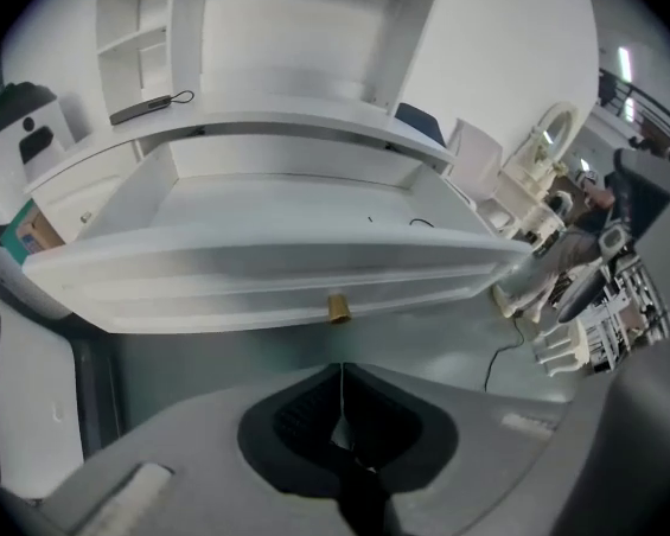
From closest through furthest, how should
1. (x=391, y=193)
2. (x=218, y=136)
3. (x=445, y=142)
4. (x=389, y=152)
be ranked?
(x=218, y=136) < (x=389, y=152) < (x=391, y=193) < (x=445, y=142)

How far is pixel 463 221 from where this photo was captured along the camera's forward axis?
0.290 metres

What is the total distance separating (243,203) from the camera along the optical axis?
0.273 metres

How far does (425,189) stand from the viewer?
37.5 cm

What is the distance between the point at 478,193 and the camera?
99.1cm

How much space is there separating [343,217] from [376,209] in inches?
3.27

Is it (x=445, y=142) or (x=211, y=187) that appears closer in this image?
(x=211, y=187)

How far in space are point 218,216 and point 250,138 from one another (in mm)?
155

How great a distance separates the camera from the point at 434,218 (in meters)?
0.349

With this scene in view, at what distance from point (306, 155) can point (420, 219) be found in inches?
10.66

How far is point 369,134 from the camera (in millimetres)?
253

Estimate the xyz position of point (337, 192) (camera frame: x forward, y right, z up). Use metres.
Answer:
(0.344, 0.004, 0.151)

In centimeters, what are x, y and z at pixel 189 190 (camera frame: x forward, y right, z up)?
(26.9, -27.1, 14.6)

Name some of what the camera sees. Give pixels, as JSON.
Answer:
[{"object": "small brass knob", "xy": [338, 308]}]

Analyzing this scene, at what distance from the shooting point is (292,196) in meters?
0.308

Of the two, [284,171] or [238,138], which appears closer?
[238,138]

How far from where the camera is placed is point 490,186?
37.75 inches

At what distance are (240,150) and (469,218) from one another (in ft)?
1.454
